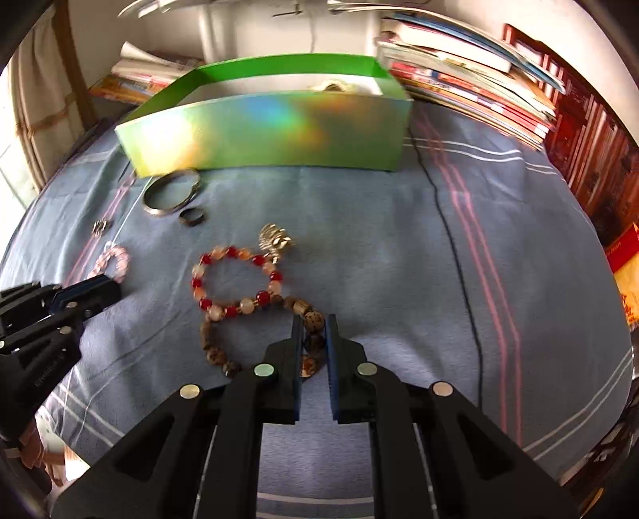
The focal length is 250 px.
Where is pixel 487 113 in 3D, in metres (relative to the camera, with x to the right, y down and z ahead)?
(0.281, -0.241, 0.275)

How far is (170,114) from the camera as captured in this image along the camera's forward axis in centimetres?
15.6

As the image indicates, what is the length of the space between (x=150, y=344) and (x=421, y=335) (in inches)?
6.55

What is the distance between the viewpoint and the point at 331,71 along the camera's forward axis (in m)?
0.281

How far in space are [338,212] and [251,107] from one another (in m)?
0.107

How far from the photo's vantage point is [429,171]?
0.691 feet

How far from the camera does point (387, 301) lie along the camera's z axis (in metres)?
0.141

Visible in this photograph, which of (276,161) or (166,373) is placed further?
(276,161)

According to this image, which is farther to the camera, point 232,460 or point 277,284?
point 277,284

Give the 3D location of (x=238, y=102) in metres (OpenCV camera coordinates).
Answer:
(-0.059, -0.121, 0.154)

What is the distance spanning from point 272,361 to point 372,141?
17.9cm

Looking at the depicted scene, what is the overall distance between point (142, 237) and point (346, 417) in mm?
203

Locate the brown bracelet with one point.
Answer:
(256, 339)

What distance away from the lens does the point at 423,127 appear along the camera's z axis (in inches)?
10.10

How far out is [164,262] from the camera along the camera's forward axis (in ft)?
0.520

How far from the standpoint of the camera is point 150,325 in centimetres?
13.1

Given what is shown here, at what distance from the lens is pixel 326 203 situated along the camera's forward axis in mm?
186

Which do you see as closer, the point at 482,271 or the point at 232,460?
the point at 232,460
